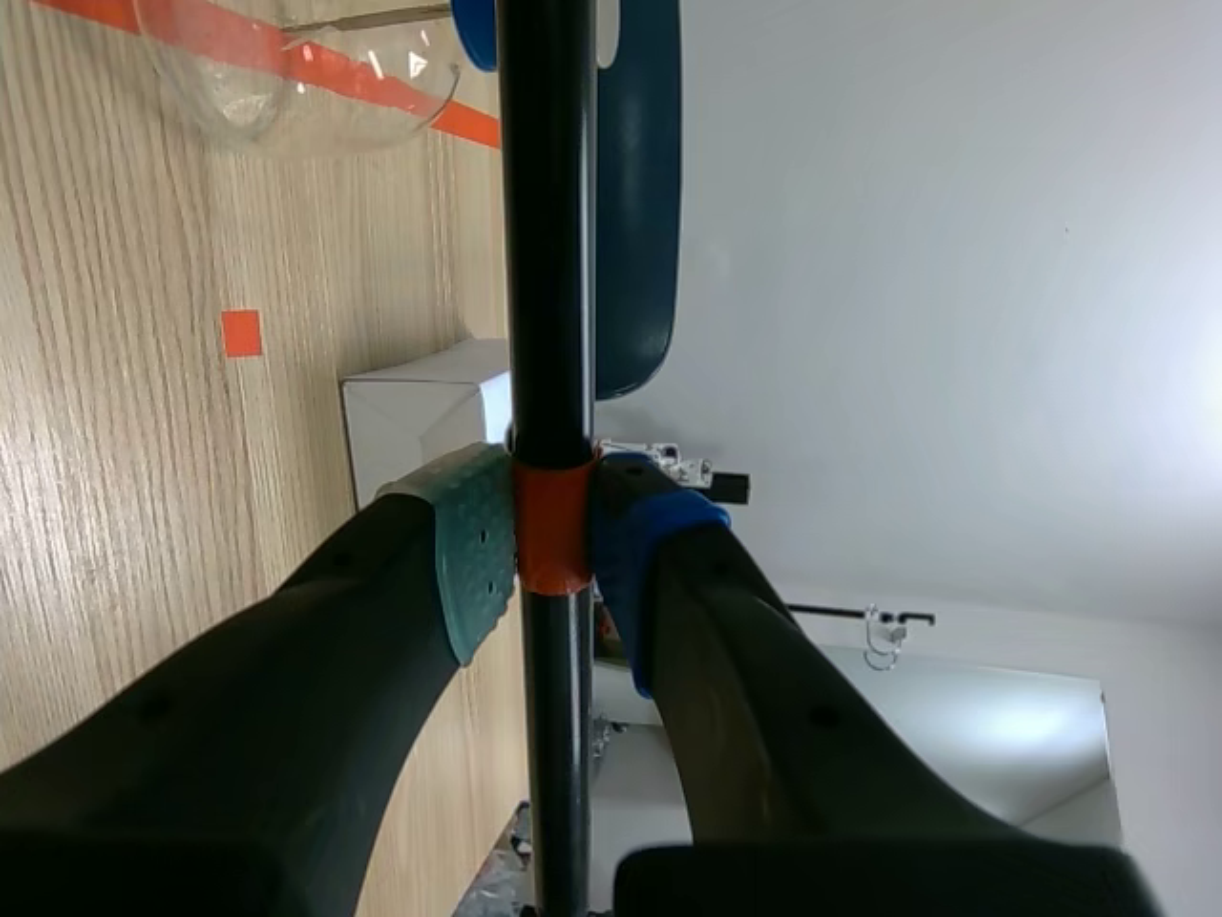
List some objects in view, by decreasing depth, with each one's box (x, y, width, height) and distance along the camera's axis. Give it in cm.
dark blue plastic chair: [453, 0, 229, 399], 67.9 cm
white box: [342, 340, 170, 166], 36.4 cm

